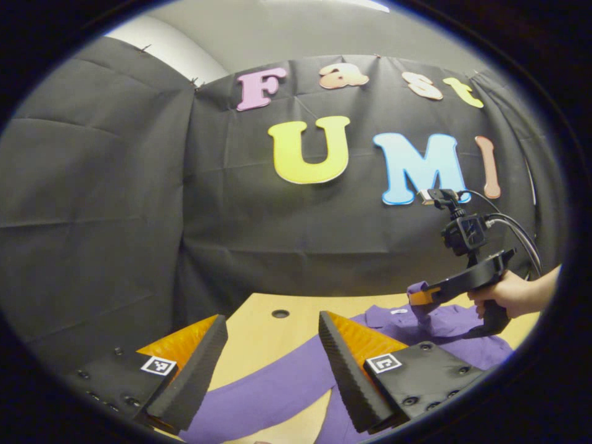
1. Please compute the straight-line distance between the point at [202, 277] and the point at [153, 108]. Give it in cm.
About 114.6 centimeters.
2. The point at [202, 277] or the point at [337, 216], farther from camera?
It's the point at [202, 277].
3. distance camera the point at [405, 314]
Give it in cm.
Around 45.1 centimeters.
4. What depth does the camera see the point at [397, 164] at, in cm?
Its depth is about 70.6 centimeters.
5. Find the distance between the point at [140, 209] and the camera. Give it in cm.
70.6 centimeters or so.
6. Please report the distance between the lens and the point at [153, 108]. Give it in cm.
Around 71.6 centimeters.
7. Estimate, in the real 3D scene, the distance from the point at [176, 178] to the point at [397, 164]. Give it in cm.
Around 113.7 centimeters.
